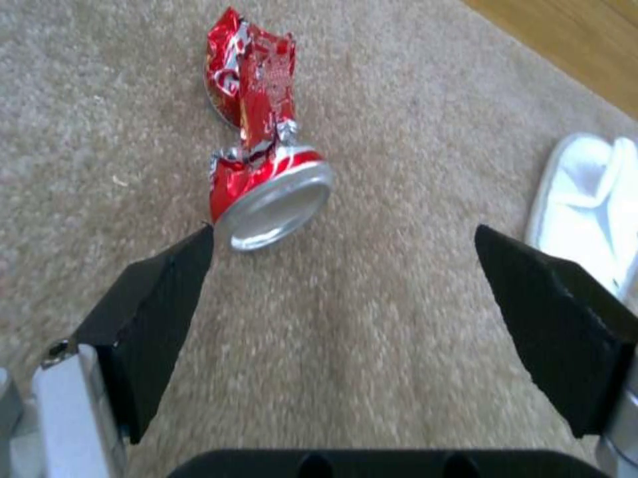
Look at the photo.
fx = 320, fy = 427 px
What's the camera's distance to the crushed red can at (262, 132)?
14.6 centimeters or so.
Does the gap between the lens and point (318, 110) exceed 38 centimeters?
no
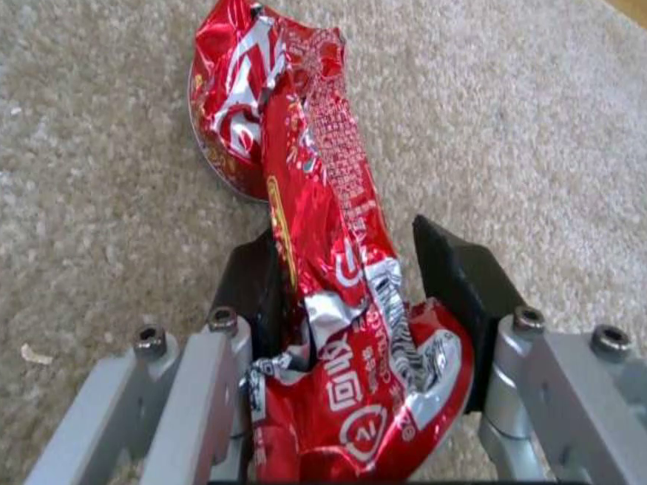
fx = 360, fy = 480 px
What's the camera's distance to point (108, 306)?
9.9 centimeters or so.
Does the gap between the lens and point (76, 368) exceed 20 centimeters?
no
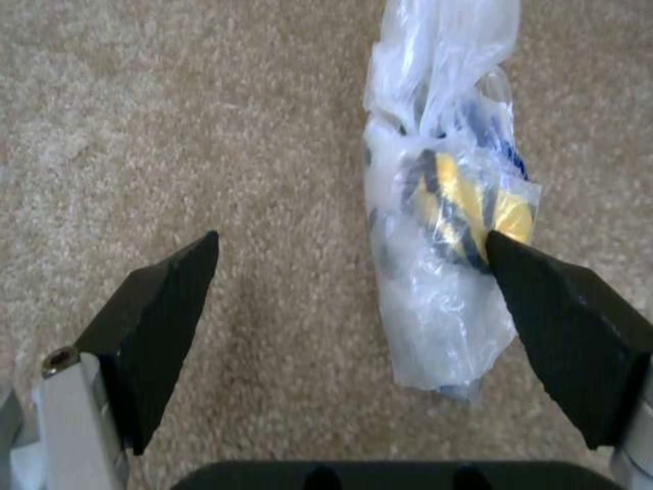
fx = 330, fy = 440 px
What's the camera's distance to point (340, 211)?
16.6 centimeters or so.
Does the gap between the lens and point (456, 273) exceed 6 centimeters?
yes
